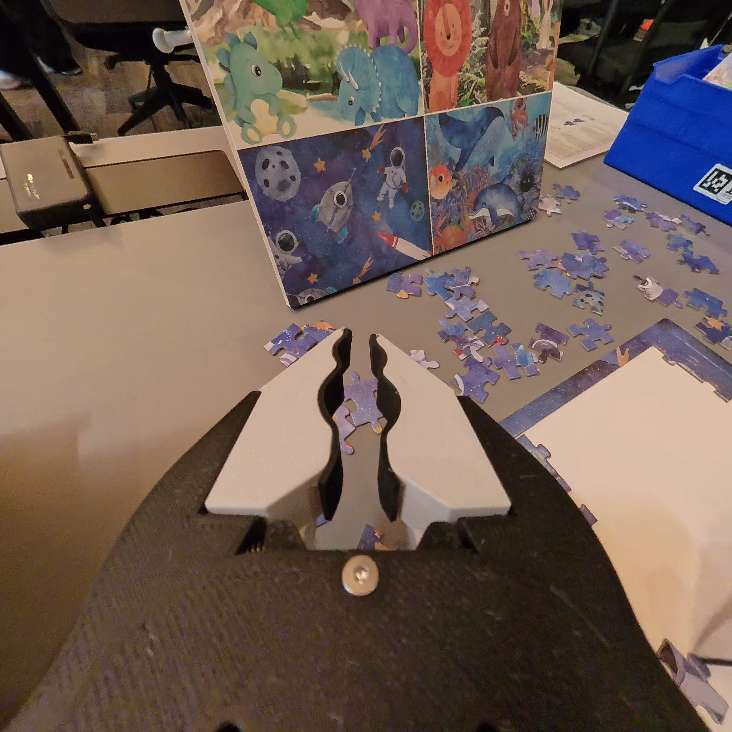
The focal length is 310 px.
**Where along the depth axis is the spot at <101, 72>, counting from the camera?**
2130mm

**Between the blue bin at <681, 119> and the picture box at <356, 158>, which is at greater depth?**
The blue bin

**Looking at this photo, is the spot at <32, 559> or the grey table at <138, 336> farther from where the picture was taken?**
The grey table at <138, 336>

